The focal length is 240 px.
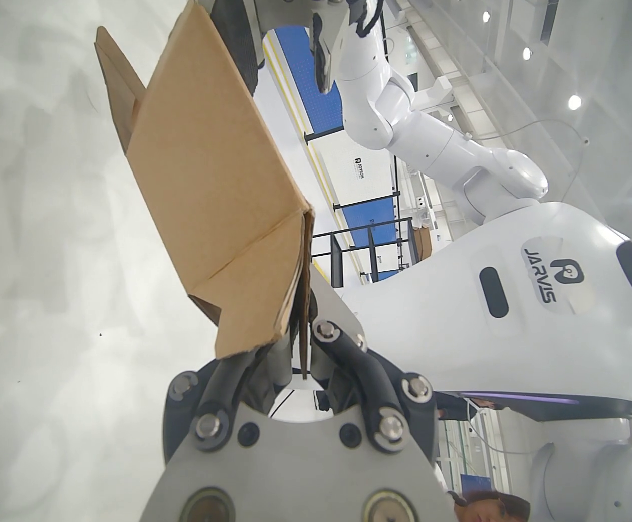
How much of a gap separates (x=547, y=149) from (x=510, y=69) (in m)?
1.560

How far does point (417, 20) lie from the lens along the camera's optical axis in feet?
15.616

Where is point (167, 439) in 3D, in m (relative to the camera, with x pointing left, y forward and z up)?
(0.039, 0.057, -0.047)

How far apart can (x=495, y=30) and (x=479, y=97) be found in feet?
3.484

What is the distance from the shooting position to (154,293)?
10.89 inches

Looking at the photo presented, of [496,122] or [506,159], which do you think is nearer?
[506,159]

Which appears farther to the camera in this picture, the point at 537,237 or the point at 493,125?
the point at 493,125

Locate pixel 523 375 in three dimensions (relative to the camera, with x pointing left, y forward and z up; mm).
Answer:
(-246, 277, -134)

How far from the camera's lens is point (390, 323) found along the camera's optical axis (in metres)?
0.421

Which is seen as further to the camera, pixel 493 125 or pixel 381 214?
pixel 493 125

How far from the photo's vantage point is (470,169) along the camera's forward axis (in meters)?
0.457

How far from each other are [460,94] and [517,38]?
124.9 centimetres

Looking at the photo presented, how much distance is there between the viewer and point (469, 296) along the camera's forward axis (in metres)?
0.339

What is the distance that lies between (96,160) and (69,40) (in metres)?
0.127

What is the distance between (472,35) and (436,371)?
21.671ft

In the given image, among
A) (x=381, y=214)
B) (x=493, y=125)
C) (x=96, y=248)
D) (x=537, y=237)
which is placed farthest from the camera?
(x=493, y=125)

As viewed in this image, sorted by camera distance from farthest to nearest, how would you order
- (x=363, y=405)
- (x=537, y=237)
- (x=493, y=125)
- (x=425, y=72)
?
1. (x=425, y=72)
2. (x=493, y=125)
3. (x=537, y=237)
4. (x=363, y=405)

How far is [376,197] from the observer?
12.892 feet

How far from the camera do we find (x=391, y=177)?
366.0 cm

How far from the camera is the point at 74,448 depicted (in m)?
0.169

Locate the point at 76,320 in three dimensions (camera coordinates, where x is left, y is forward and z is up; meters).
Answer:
(0.216, 0.193, -0.054)

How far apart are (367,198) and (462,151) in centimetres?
365.1

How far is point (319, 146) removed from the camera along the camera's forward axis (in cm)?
340.0
